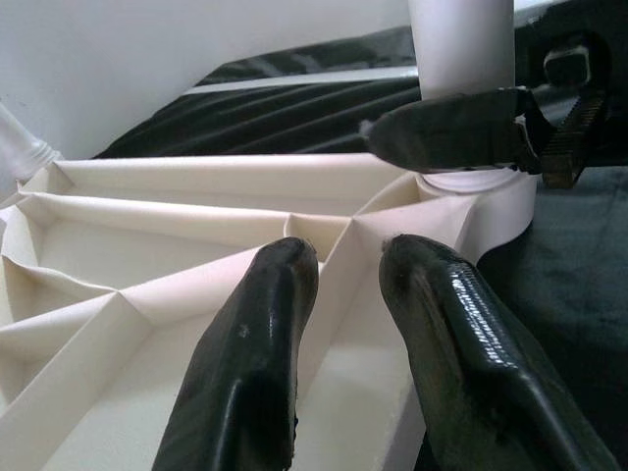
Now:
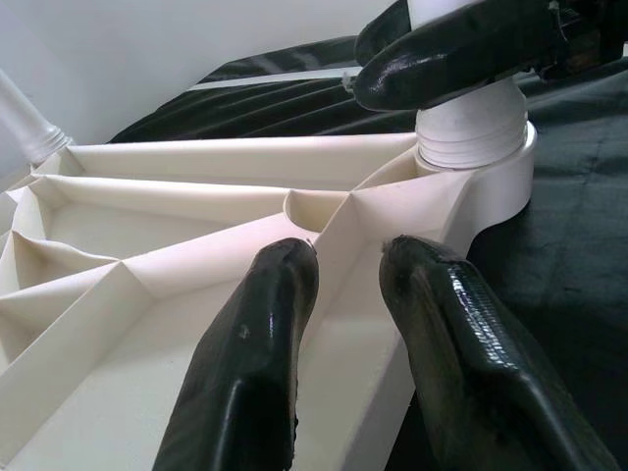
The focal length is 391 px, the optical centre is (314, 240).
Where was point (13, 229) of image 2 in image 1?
[3, 253]
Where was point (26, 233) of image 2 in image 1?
[17, 257]
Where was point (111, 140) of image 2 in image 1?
[103, 153]
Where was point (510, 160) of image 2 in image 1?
[513, 185]
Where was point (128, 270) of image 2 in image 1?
[126, 300]
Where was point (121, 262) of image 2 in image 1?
[118, 292]
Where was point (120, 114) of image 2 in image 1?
[108, 125]
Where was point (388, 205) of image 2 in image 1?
[390, 231]
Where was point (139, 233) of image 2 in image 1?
[135, 256]
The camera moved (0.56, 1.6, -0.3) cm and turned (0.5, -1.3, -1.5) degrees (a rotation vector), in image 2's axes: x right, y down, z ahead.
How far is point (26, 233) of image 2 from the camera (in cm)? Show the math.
In image 1: (17, 257)
Lens distortion: small
Corrected for the turn = (17, 257) rotated by (-0.5, 1.3, 1.5) degrees = (30, 253)
Parallax in y = 253 − 233 = 20 px
Pixels from centre = 253 − 240 = 13 px
Depth = (focal length × move down − pixels from centre × move ahead) / parallax = (391 × 1.6 − 13 × (-0.3)) / 20 = (625.6 − (-3.9)) / 20 = 629.5 / 20 = 31.5 cm
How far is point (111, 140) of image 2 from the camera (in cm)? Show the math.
In image 1: (103, 153)
Lens distortion: small
Corrected for the turn = (103, 153) rotated by (-0.5, 1.3, 1.5) degrees = (117, 152)
Parallax in y = 152 − 140 = 12 px
Pixels from centre = 152 − 240 = -88 px
Depth = (focal length × move down − pixels from centre × move ahead) / parallax = (391 × 1.6 − (-88) × (-0.3)) / 12 = (625.6 − 26.4) / 12 = 599.2 / 12 = 49.9 cm
